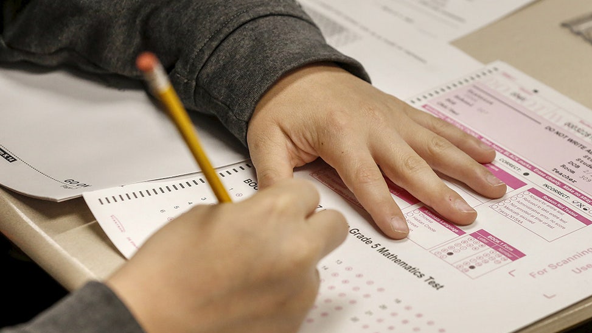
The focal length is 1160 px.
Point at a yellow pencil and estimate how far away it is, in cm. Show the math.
Position in the image: (179, 117)
Edge pixels: (142, 53), (226, 201)
Apparent span = √((226 - 142)² + (201 - 53)²) = 170 px
Physical span ≈ 9.5 cm
Depth = focal length × physical span / apparent span = 1160 × 9.5 / 170 = 64.8 cm
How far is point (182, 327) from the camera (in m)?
0.685
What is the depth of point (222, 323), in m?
0.690
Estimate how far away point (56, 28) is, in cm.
94.8
